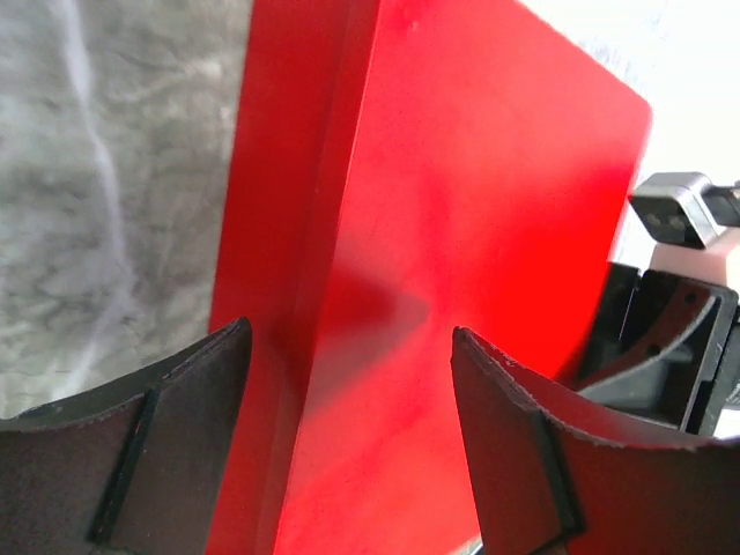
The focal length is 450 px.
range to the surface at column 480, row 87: 14.8 centimetres.
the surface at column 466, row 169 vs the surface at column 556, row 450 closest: The surface at column 556, row 450.
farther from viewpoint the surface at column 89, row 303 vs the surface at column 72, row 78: The surface at column 89, row 303.
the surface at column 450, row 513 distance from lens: 22.0 centimetres.
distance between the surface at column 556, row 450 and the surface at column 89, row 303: 14.1 centimetres.
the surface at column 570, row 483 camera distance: 6.3 centimetres.
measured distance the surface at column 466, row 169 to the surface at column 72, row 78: 12.0 centimetres.
